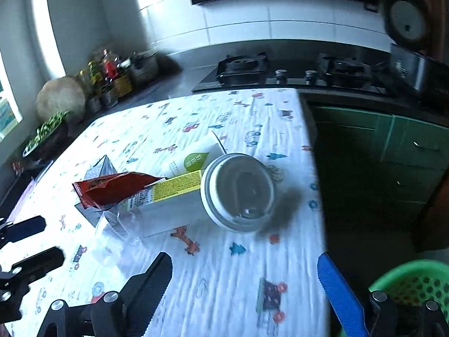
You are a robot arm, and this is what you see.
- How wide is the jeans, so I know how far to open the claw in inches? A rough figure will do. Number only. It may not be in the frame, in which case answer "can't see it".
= can't see it
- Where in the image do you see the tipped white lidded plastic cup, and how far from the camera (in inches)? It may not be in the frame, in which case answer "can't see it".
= x=237, y=191, 9 inches
